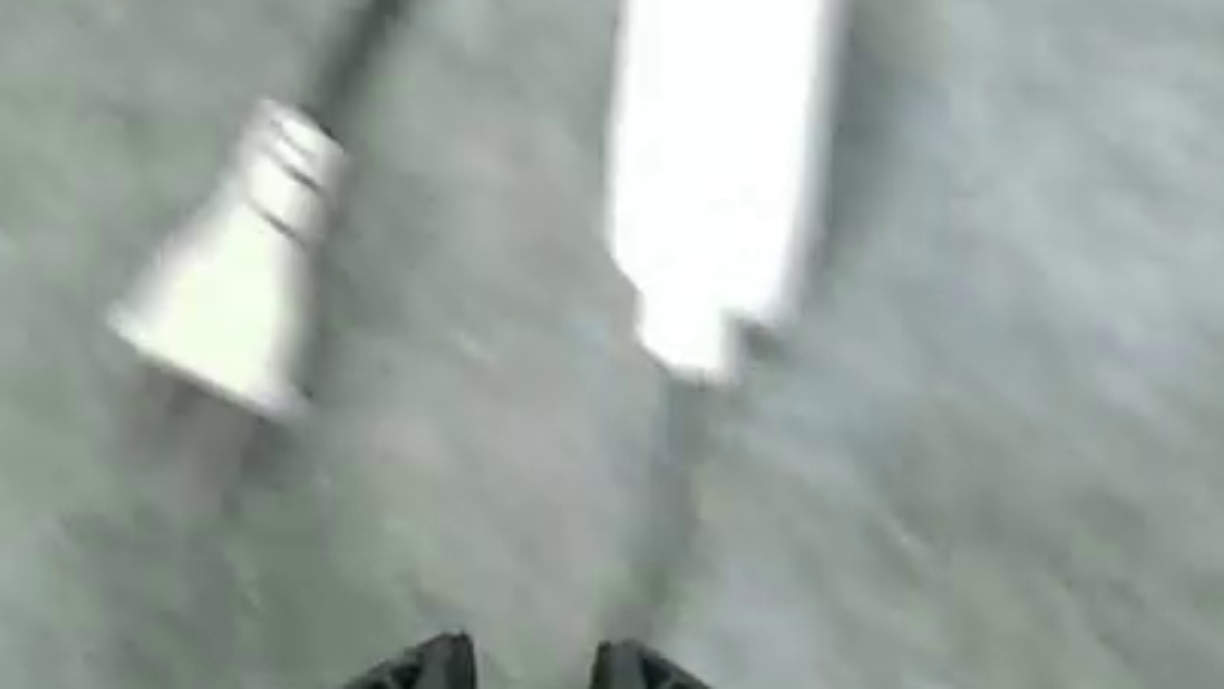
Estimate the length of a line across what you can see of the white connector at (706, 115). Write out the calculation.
True size ~ 2.9 cm
Edges: (616, 105), (830, 130)
Apparent size = sqrt((830 - 616)**2 + (130 - 105)**2) = 215 px
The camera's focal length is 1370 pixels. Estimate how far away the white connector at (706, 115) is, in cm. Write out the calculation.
Distance from the camera = focal length * true size / apparent size = 1370 * 2.9 / 215 = 18.5 cm
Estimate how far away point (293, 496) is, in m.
0.207
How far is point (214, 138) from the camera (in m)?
0.214
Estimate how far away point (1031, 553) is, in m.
0.182
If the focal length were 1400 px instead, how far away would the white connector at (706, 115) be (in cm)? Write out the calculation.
Distance from the camera = focal length * true size / apparent size = 1400 * 2.9 / 215 = 18.9 cm
